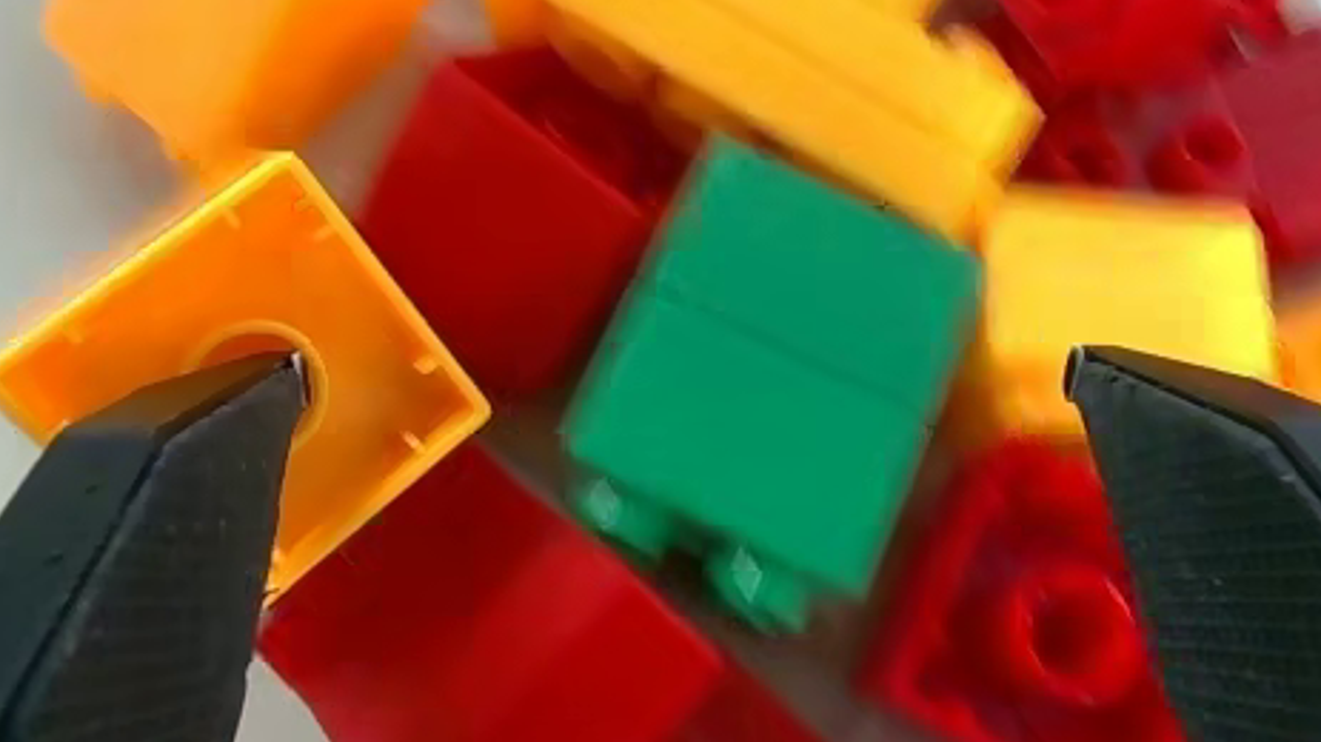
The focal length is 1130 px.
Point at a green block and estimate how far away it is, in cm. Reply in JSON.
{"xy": [774, 252], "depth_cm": 11.4}
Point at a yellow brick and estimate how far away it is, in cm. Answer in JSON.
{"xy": [1154, 275], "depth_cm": 11.9}
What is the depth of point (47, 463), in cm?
7.3
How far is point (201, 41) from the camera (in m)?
0.122
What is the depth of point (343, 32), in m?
0.132
